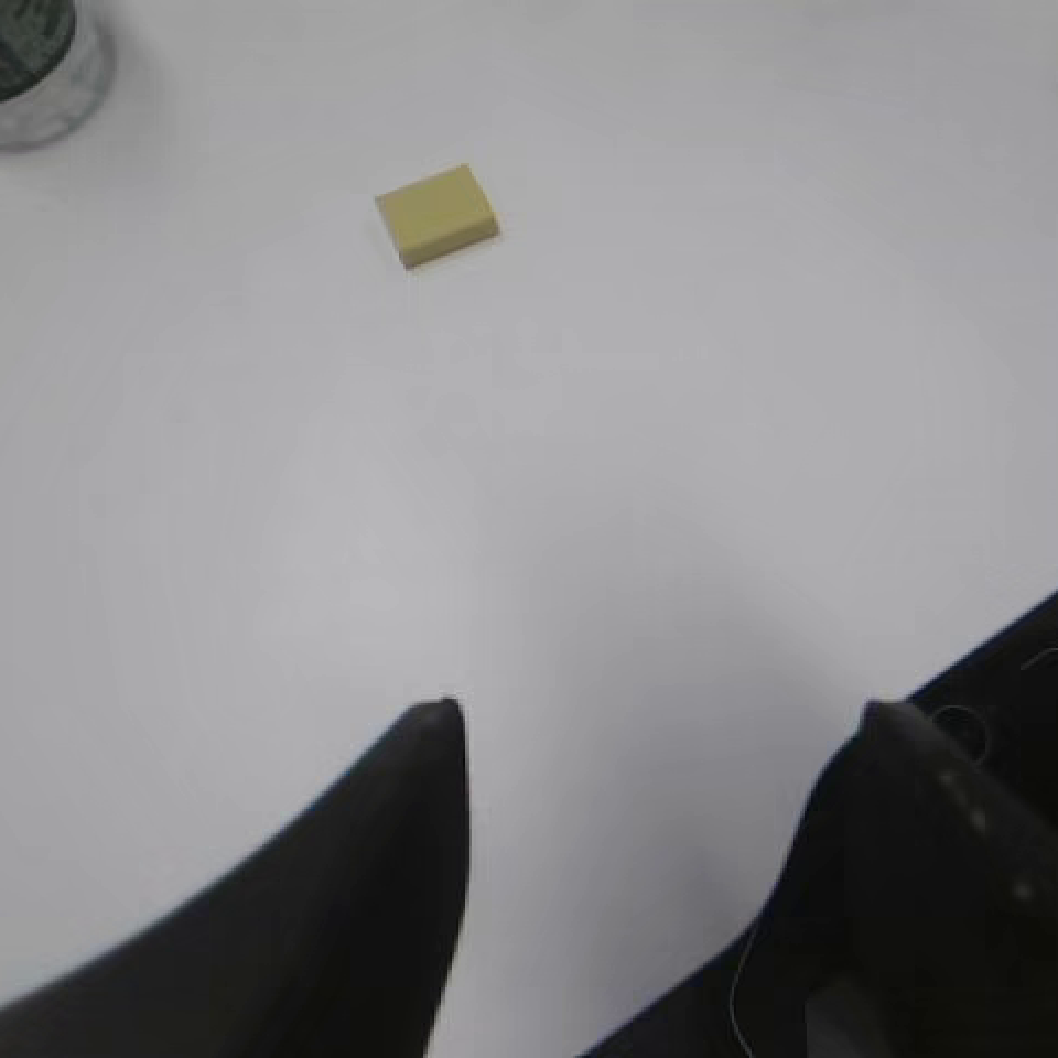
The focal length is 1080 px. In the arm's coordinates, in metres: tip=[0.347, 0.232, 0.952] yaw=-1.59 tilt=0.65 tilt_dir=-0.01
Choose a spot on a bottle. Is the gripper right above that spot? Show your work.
Bottle: at (18, 67)
Where the gripper would land: (644, 796)
Error right in the image ≈ -0.187 m
Error up in the image ≈ 0.204 m
Image right, in the arm's axes = (cos(yaw), sin(yaw)) = (cos(-1.59), sin(-1.59)) = (-0.019, -1.000)
Image up, in the arm's axes = (-sin(yaw), cos(yaw)) = (1.000, -0.019)
Move = error right × image right + error up × image up = -0.187 × (-0.019, -1.000) + 0.204 × (1.000, -0.019) = (0.208, 0.183) m
New position = tip + move = (0.347, 0.232) + (0.208, 0.183) = (0.555, 0.415) m
Distance to move = √(0.208² + 0.183²) = 0.277 m
Lined up (within 0.02 m)? 0.277 ≥ 0.02, so no
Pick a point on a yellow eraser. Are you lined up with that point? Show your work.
Yellow eraser: at (439, 214)
Where the gripper would land: (644, 796)
Error right in the image ≈ -0.065 m
Error up in the image ≈ 0.173 m
Image right, in the arm's axes = (cos(yaw), sin(yaw)) = (cos(-1.59), sin(-1.59)) = (-0.019, -1.000)
Image up, in the arm's axes = (-sin(yaw), cos(yaw)) = (1.000, -0.019)
Move = error right × image right + error up × image up = -0.065 × (-0.019, -1.000) + 0.173 × (1.000, -0.019) = (0.174, 0.062) m
New position = tip + move = (0.347, 0.232) + (0.174, 0.062) = (0.521, 0.294) m
Distance to move = √(0.174² + 0.062²) = 0.185 m
Lined up (within 0.02 m)? 0.185 ≥ 0.02, so no
